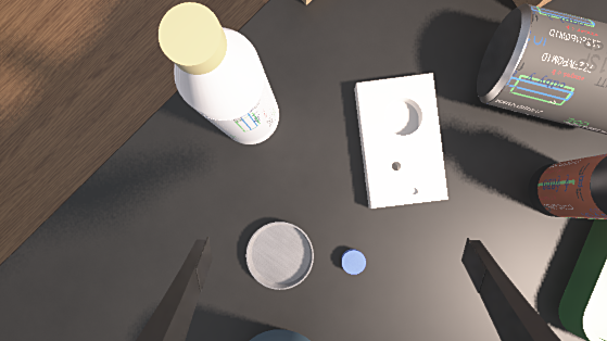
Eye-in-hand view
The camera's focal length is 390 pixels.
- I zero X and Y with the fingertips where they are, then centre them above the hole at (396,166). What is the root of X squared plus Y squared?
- about 7.8 cm
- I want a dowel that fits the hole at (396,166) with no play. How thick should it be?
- about 0.8 cm
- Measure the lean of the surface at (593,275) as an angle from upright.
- about 1 deg
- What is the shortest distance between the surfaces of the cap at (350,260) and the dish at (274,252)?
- about 2.4 cm
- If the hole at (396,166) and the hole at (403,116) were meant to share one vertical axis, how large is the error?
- about 4.2 cm
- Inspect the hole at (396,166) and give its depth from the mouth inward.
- about 1.5 cm
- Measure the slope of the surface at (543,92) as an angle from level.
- about 53 deg
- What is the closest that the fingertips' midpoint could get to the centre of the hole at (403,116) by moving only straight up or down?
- about 11.3 cm
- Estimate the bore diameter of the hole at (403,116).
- about 3.2 cm
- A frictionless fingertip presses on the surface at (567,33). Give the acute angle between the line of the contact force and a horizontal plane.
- about 77 deg
